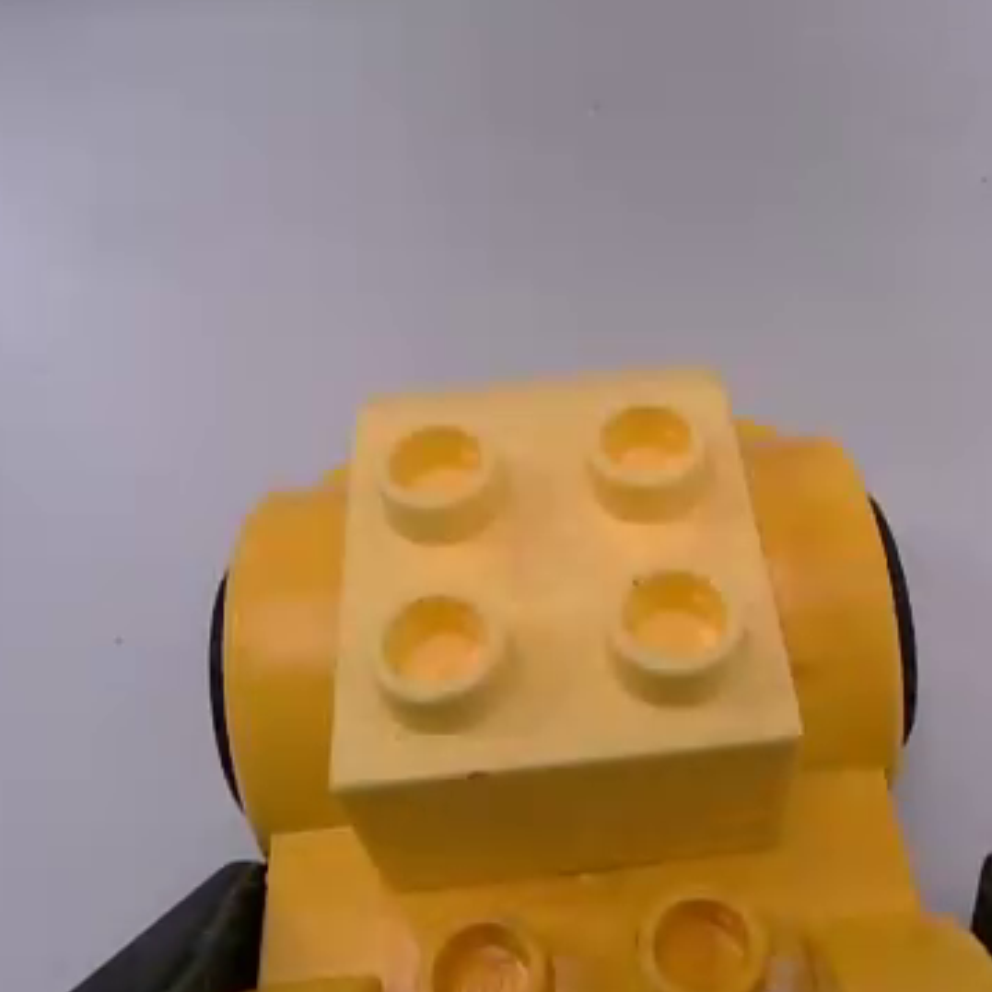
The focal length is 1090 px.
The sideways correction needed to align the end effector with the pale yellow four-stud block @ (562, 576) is 5 mm left.
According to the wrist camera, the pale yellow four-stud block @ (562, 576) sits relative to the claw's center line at 36 mm up.
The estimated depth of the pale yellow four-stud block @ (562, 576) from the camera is 78 mm.
